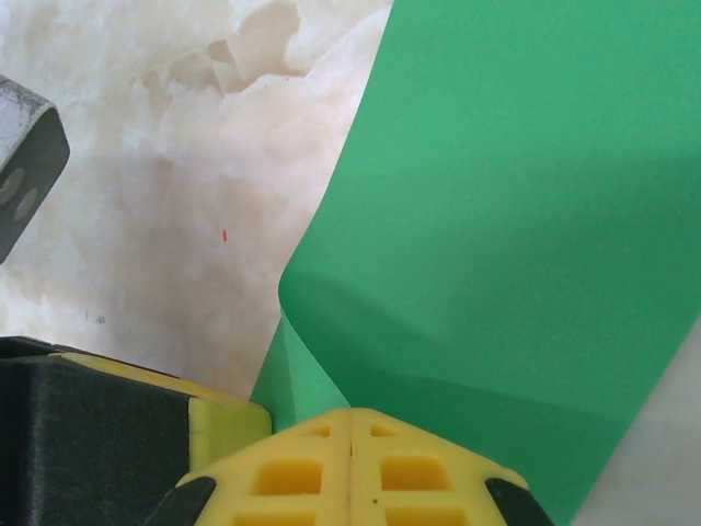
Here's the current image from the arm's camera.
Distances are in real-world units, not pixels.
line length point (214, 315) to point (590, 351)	12 centimetres
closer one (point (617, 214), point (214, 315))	Point (617, 214)
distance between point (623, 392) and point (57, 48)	26 centimetres
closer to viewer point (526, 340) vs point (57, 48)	Point (526, 340)
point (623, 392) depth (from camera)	10 centimetres
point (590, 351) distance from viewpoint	10 centimetres
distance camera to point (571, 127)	10 centimetres
